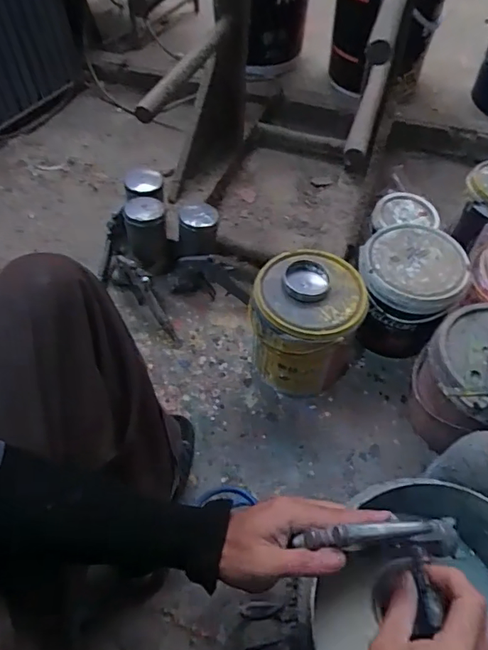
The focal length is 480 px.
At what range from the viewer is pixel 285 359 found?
805mm

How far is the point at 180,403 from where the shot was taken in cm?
89.9

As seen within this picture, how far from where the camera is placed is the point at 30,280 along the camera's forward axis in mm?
499

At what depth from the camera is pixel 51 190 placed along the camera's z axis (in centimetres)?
122.4

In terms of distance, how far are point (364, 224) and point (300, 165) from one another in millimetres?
433

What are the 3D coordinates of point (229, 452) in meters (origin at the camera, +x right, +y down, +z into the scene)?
(-0.025, 0.223, 0.851)

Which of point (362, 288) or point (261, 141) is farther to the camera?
point (261, 141)

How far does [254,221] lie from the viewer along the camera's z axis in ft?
3.868

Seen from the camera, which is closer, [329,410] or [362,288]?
[362,288]

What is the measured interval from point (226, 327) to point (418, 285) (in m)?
0.391

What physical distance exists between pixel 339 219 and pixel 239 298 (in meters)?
0.326

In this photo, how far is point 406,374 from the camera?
0.911m

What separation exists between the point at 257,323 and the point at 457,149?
90.7cm

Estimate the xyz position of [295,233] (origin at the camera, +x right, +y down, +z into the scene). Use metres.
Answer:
(0.121, -0.216, 1.140)

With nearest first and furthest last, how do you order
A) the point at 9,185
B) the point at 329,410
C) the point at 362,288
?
1. the point at 362,288
2. the point at 329,410
3. the point at 9,185

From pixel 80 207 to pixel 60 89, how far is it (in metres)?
0.504

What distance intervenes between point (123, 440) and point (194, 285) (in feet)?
1.680

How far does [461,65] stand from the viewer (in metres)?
1.606

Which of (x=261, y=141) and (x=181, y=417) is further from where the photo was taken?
(x=261, y=141)

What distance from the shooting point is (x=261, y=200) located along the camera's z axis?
1.249 metres

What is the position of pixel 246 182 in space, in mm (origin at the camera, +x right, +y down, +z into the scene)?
(8, -379, 1289)

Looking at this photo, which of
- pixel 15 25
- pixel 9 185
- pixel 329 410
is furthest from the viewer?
pixel 15 25

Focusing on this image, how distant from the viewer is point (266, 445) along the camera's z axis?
0.858 meters
